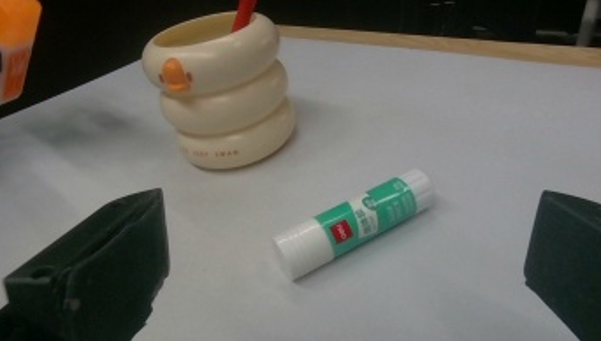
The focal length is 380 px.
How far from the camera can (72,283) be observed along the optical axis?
0.056 metres

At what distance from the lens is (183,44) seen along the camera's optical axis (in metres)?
0.312

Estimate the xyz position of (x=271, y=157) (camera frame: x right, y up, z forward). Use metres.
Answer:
(-0.023, 0.010, 0.311)

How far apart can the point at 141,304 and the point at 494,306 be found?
0.161 meters

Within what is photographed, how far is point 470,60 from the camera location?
38.9cm

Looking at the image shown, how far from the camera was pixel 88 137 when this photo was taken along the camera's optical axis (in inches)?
16.13

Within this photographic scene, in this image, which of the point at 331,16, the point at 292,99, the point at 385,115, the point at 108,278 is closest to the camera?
the point at 108,278

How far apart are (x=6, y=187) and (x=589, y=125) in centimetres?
48.9

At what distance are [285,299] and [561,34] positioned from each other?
6.629 feet

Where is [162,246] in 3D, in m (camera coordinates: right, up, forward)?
(-0.029, -0.016, 0.079)

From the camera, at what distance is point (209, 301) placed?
207mm

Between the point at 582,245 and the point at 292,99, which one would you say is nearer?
the point at 582,245

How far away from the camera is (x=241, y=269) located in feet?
0.723

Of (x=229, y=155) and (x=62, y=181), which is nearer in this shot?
(x=229, y=155)

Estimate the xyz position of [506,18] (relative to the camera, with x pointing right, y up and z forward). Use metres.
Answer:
(0.899, 0.661, 1.660)

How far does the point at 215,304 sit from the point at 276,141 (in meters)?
0.140

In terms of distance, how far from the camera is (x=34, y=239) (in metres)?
0.281

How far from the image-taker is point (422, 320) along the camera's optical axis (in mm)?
174

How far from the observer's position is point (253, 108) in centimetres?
27.8

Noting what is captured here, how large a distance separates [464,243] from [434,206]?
0.033 metres

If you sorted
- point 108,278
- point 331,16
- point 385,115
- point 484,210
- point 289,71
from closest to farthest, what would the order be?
point 108,278, point 484,210, point 385,115, point 289,71, point 331,16

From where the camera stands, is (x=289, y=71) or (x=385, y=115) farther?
(x=289, y=71)

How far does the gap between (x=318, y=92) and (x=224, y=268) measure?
0.228 m
